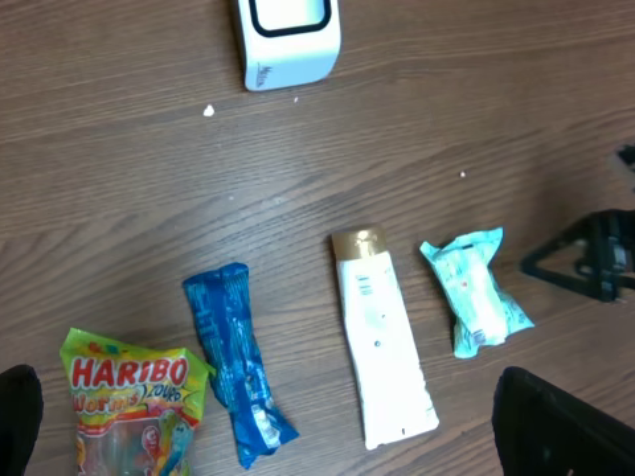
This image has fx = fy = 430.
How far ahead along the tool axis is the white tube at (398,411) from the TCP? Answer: approx. 228 millimeters
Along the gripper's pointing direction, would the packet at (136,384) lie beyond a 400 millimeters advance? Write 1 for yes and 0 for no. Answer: 0
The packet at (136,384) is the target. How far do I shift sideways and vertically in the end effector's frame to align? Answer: 105 millimeters to the left, 198 millimeters down
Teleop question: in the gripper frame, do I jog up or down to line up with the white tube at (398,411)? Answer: down
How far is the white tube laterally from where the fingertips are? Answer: 133 millimeters to the right
